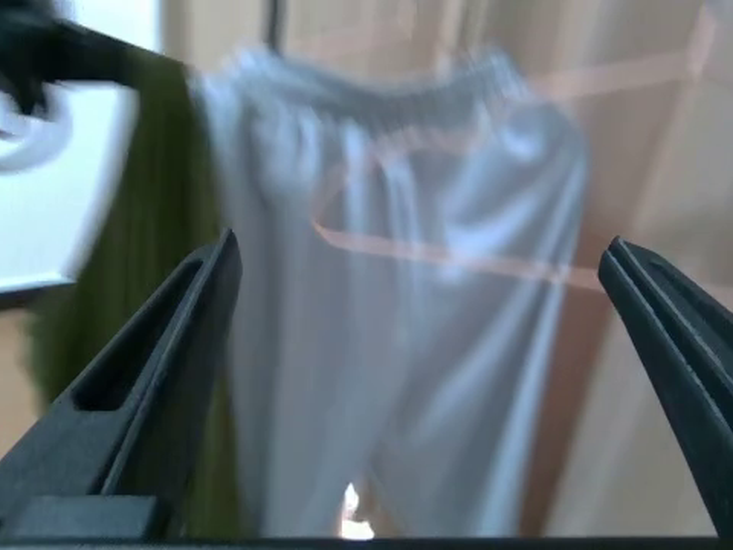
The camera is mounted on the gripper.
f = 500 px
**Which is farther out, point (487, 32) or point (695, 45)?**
point (487, 32)

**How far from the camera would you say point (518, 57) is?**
approximately 51.5 centimetres

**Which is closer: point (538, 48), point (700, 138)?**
point (700, 138)

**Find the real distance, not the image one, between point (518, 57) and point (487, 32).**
approximately 4.9 centimetres

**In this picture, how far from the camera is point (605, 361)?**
approximately 53.2 centimetres

